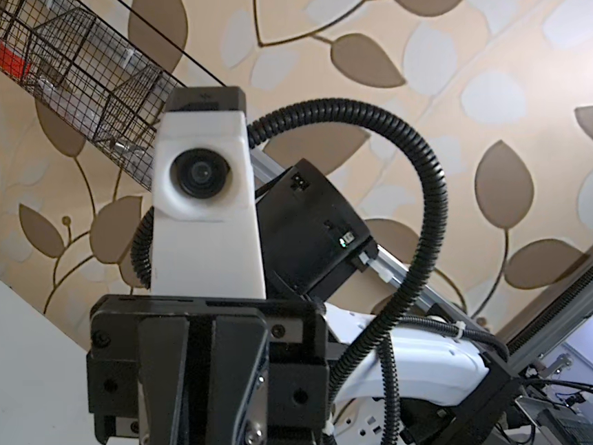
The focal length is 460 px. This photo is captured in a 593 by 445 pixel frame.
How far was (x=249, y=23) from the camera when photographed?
0.68 meters

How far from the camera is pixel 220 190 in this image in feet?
0.53

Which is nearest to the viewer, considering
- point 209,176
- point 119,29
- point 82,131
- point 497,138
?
point 209,176

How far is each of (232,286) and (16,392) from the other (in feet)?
1.72

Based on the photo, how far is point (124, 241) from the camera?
2.451 ft

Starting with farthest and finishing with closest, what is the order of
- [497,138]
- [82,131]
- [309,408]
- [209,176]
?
1. [497,138]
2. [82,131]
3. [309,408]
4. [209,176]

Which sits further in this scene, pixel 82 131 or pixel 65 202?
pixel 65 202

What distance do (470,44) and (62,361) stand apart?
2.369ft

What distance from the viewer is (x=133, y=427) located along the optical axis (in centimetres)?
19.0

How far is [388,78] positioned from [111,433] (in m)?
0.62

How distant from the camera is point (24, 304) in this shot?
0.68 metres

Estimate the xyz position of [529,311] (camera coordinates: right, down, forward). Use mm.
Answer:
(323, 124, 781)

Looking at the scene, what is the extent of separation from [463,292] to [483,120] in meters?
0.23

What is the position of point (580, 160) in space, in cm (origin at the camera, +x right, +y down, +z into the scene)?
(35.9, -7.5, 73.8)

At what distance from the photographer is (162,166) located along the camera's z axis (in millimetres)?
151

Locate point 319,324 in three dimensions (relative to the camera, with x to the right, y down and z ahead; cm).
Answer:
(0.7, 4.0, 19.9)

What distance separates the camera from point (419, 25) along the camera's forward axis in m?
0.69

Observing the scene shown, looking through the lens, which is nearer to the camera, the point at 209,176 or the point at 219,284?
the point at 209,176

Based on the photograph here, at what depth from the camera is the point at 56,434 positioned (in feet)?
1.79

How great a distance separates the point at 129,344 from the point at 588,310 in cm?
72.9

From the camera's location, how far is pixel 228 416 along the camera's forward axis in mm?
139

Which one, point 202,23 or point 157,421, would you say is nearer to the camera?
point 157,421

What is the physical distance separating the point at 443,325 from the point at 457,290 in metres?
0.34
